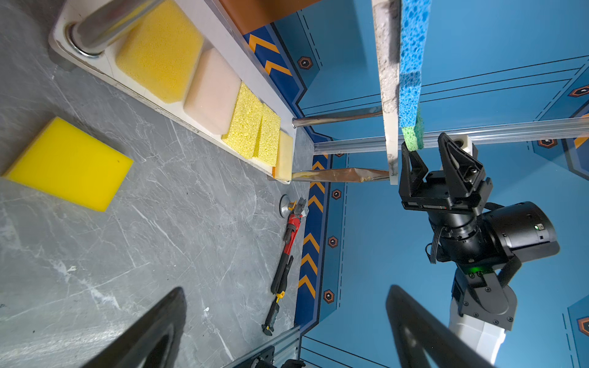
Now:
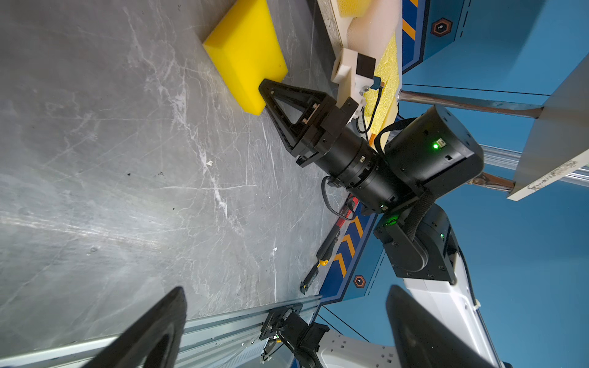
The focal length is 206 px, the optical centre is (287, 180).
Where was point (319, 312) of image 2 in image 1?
[302, 344]
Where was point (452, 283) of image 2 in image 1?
moved
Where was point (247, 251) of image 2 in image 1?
hidden
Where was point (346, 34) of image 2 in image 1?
[185, 114]
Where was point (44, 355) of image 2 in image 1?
out of view
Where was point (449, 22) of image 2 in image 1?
[308, 58]
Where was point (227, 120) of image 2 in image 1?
[82, 222]
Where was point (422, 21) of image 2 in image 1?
[289, 61]
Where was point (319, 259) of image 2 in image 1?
[276, 294]
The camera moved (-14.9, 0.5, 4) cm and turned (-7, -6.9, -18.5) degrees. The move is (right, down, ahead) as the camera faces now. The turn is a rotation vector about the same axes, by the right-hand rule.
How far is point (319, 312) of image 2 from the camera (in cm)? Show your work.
Same point in image 1: (302, 344)
Lens distortion: small, but non-square pixels can throw off triangulation
Depth by eye ≈ 83.5 cm
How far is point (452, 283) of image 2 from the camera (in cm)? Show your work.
Same point in image 1: it moved, so can't triangulate
Depth by eye ≈ 22.0 cm
